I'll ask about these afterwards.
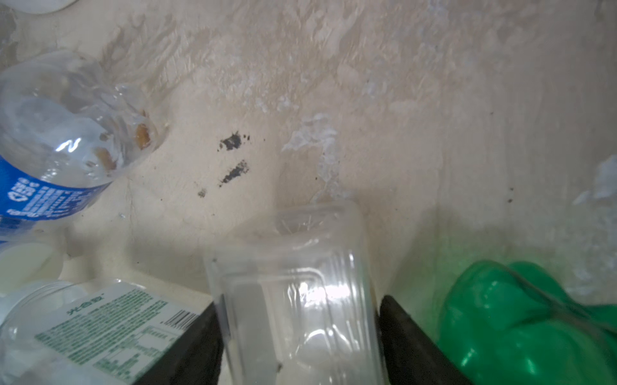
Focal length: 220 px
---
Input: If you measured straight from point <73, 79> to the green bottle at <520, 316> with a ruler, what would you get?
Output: 0.21 meters
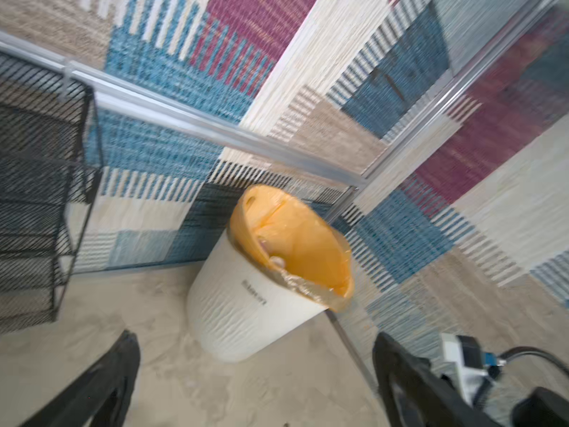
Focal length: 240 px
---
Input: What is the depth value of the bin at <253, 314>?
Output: 0.42 meters
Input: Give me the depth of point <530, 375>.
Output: 0.63 meters
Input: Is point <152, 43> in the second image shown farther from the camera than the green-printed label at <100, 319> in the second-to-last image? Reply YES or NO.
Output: YES
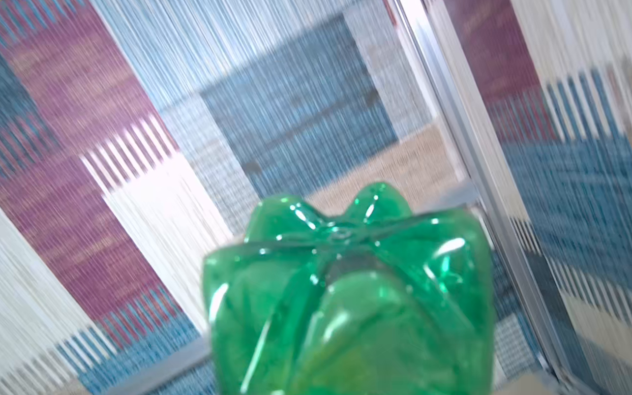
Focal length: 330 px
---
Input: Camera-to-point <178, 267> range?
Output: 0.59 meters
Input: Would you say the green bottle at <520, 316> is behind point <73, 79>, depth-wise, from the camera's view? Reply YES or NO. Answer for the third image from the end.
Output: NO
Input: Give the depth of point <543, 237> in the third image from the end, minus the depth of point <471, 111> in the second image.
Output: -0.61 meters
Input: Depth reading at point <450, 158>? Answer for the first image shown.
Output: 0.10 meters
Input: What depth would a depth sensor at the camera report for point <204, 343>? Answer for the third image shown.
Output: 0.58 meters
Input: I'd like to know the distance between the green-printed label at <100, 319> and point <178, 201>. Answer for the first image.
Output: 0.08 meters
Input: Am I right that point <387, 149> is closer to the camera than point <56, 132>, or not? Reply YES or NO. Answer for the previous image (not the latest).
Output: NO
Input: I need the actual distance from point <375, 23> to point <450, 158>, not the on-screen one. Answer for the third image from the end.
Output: 0.07 meters
